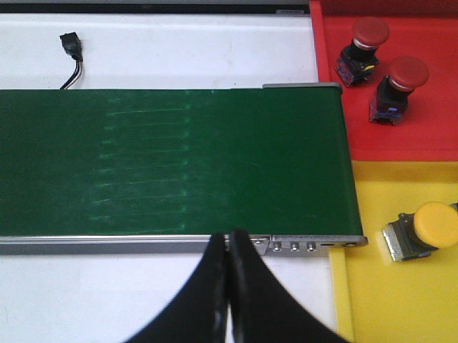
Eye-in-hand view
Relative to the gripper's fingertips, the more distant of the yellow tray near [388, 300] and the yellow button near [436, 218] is the yellow tray.
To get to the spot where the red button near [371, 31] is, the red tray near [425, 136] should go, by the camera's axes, 74mm to the left, 107mm up and 31mm back.
